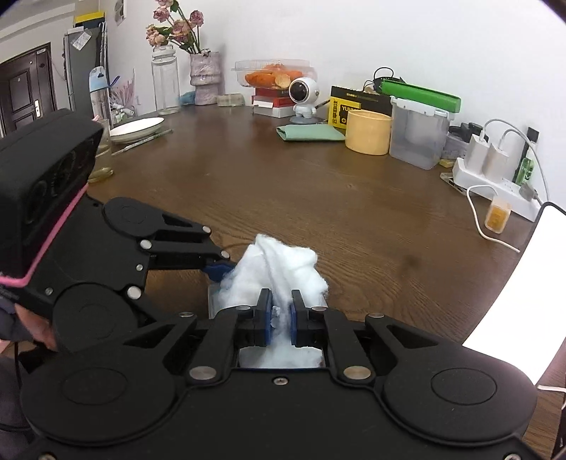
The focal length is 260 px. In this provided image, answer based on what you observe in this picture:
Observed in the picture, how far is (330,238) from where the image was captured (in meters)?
0.267

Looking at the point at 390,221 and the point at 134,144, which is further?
the point at 134,144

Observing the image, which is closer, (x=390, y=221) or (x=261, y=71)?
(x=390, y=221)

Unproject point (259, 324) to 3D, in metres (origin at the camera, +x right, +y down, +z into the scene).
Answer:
(-0.008, 0.032, 0.097)

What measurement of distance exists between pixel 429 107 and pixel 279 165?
0.931ft

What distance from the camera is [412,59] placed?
0.459 meters

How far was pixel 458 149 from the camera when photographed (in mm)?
436

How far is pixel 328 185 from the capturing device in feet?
1.193

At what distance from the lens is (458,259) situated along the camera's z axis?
24.0 centimetres

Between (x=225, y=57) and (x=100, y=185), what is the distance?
797 millimetres

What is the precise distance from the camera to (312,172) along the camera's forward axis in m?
0.398

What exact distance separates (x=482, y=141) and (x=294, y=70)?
558 mm

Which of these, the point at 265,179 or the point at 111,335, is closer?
the point at 111,335

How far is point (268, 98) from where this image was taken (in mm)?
701

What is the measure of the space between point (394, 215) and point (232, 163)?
0.894 feet

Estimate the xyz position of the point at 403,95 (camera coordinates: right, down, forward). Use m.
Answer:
(0.225, -0.265, 0.396)

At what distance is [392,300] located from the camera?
203mm
